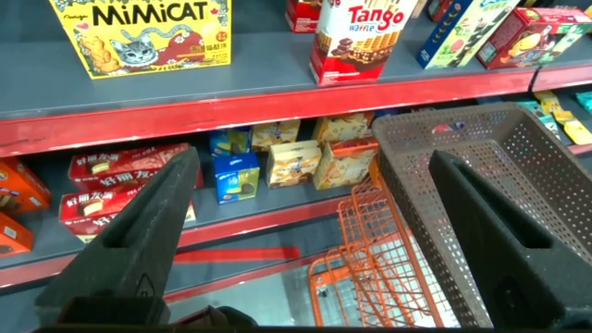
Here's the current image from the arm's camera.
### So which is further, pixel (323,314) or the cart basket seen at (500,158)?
Pixel (323,314)

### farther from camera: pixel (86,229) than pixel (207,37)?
Yes

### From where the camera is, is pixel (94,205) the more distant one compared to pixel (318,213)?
No

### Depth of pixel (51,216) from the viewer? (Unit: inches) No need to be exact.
27 inches

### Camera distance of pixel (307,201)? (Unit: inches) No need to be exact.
32 inches

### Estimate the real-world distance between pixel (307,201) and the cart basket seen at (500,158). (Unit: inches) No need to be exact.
18 inches

